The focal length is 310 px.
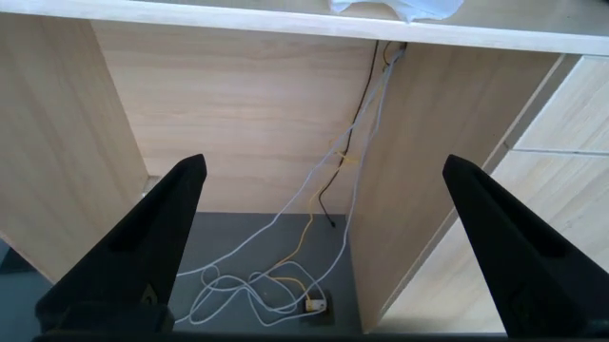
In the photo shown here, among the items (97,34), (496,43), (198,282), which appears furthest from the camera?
(198,282)

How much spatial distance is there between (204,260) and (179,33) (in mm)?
743

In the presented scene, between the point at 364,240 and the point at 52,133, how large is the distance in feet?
2.791

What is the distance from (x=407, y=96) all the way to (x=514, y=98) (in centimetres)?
33.5

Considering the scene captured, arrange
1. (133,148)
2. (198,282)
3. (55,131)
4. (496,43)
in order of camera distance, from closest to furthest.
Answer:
(496,43), (55,131), (133,148), (198,282)

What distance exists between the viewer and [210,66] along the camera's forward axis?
2.714 ft

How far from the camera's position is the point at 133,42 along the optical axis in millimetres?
773

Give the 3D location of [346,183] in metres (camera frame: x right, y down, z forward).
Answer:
(0.144, 0.009, 1.164)

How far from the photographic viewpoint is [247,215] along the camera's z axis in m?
1.264

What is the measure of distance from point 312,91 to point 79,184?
2.025ft

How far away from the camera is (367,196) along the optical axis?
1.007 meters

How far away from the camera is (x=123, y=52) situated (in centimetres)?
79.0

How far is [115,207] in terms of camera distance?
2.917 ft

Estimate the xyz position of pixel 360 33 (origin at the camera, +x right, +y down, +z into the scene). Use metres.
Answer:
(0.048, -0.136, 0.293)

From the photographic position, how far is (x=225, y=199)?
47.93 inches

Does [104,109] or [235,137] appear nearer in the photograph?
[104,109]

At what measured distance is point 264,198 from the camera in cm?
121.7

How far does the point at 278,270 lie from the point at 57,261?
25.19 inches

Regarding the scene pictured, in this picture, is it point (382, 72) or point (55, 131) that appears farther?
point (382, 72)

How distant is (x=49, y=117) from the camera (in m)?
0.633

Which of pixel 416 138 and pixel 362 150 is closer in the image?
pixel 416 138

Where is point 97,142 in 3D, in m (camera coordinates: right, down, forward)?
(-0.520, -0.097, 0.790)

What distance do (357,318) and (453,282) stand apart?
0.444m
